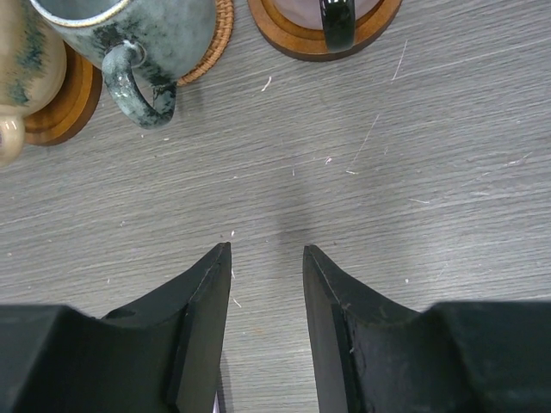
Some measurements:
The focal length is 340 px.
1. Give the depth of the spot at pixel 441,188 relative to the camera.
21.9 cm
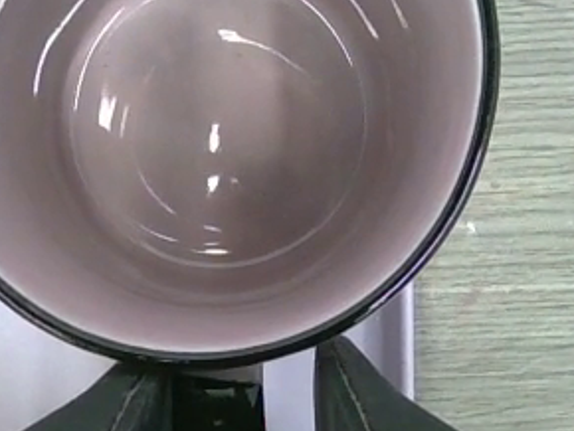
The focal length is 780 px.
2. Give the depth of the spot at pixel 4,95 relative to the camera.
12.0 cm
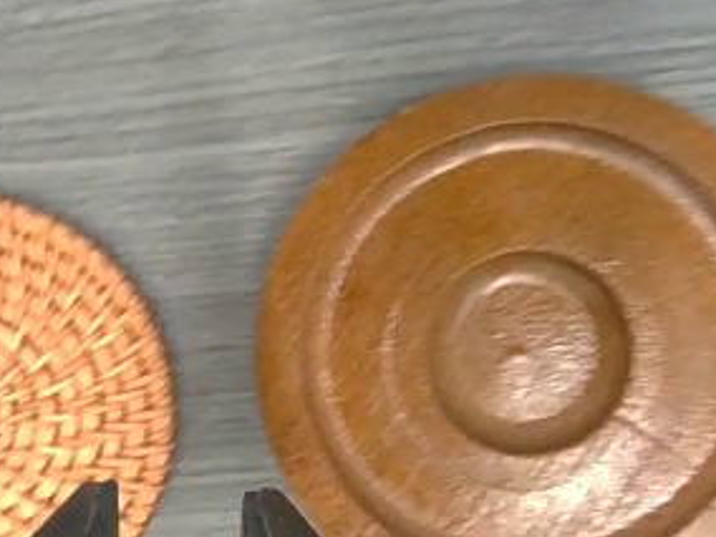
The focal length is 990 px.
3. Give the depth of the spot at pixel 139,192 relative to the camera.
21.4 cm
